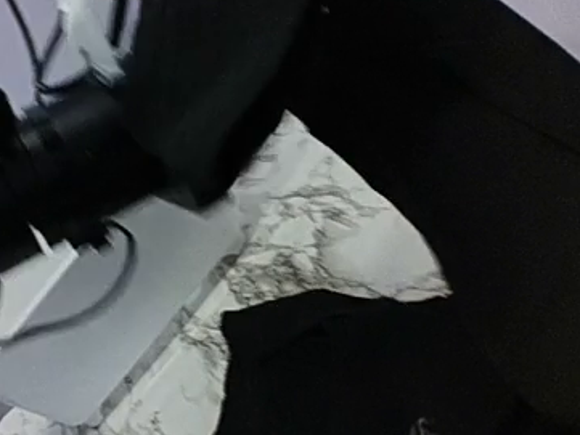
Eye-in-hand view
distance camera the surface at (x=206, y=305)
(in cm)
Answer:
58.3 centimetres
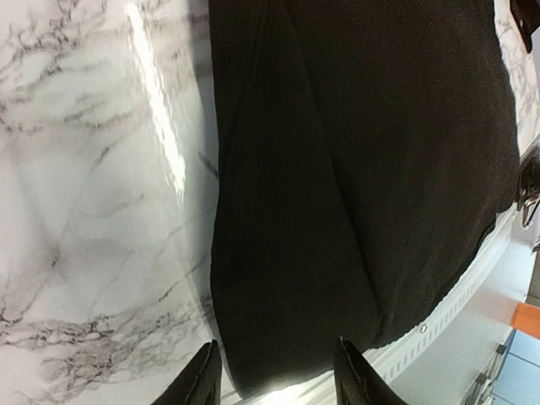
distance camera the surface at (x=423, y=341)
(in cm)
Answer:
25.4 centimetres
